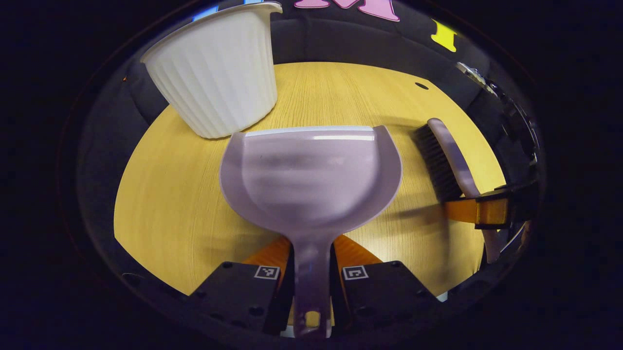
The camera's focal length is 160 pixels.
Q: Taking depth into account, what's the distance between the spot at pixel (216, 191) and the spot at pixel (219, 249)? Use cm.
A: 8 centimeters
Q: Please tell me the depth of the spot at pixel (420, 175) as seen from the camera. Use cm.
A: 16 centimeters
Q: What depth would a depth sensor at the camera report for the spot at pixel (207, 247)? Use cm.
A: 13 centimeters
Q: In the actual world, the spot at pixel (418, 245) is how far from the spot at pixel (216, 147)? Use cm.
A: 30 centimeters
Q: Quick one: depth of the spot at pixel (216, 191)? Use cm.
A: 17 centimeters
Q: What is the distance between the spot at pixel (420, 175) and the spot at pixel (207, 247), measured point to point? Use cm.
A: 27 centimeters
